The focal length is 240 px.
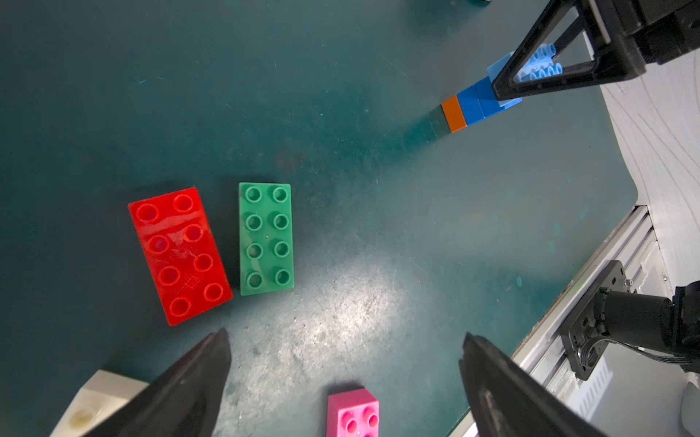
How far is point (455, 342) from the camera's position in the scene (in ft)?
0.751

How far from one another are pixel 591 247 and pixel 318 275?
0.429 metres

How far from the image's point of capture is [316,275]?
179 millimetres

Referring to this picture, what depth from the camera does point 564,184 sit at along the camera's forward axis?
34.8cm

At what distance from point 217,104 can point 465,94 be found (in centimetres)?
21.4

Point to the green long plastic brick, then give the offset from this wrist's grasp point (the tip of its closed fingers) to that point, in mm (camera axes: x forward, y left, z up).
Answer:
[265,239], offset (55, 50, 35)

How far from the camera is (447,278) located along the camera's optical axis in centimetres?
23.3

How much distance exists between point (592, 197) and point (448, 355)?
36.4 cm

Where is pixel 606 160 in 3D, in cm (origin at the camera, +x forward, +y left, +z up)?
(42.1, -44.7, 8.5)

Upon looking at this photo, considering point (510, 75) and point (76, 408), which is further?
point (510, 75)

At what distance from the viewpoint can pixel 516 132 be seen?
0.310 m

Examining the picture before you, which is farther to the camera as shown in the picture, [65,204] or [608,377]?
[608,377]

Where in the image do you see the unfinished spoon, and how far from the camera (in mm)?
(469, 103), 233 mm

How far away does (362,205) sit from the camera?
0.202m

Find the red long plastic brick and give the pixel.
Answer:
(179, 255)

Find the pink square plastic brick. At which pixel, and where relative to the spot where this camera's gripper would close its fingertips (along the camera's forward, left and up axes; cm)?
(352, 414), offset (6.4, -0.3, -7.3)

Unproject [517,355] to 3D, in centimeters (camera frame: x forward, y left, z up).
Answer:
(26.4, -18.5, -14.4)

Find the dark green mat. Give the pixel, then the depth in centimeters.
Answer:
(378,189), 21.0 centimeters

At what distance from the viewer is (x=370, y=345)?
19.1 centimetres

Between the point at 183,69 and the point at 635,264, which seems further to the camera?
the point at 635,264

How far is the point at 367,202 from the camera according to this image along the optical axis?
20.4 centimetres

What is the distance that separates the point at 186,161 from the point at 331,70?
0.129m
